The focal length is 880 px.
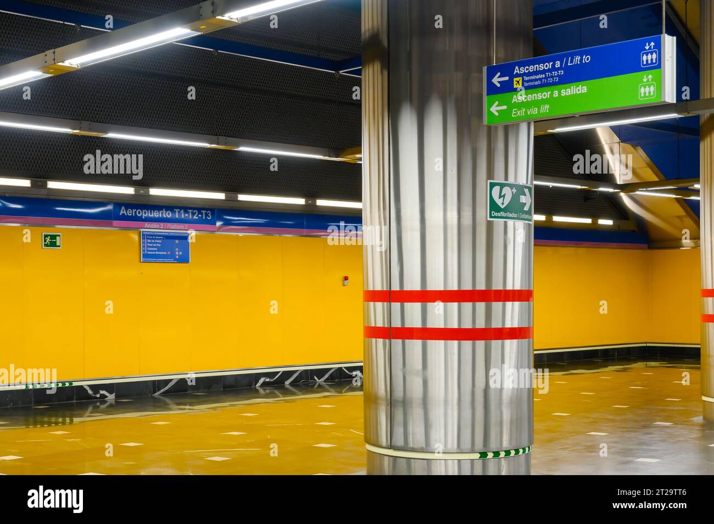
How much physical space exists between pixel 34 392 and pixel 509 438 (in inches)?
339

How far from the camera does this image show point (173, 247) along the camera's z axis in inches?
562

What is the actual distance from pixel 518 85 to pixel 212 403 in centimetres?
831

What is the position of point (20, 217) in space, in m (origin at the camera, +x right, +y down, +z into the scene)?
(-4.76, -0.63, 12.50)

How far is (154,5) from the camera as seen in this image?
12391mm

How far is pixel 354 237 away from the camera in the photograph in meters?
16.8

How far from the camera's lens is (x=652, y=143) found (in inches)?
773

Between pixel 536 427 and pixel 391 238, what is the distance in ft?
17.2

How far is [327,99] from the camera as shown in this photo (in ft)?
49.5

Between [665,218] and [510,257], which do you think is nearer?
[510,257]

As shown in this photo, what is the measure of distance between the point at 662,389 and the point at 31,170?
35.0 ft

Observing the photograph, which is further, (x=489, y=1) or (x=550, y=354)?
(x=550, y=354)

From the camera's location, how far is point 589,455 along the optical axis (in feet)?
29.0

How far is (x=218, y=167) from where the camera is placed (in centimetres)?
1441

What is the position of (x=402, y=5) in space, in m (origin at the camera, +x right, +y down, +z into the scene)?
(0.33, -1.87, 6.45)

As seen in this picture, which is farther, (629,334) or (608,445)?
(629,334)

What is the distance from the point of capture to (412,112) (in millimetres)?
6379

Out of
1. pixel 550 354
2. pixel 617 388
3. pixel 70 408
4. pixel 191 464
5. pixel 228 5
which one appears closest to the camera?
pixel 228 5

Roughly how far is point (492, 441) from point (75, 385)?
866cm

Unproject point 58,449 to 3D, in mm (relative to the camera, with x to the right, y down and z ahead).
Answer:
(-3108, 1953, 9195)

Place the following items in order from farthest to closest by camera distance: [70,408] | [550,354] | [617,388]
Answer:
[550,354], [617,388], [70,408]

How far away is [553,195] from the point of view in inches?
791

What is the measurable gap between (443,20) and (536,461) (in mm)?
4369
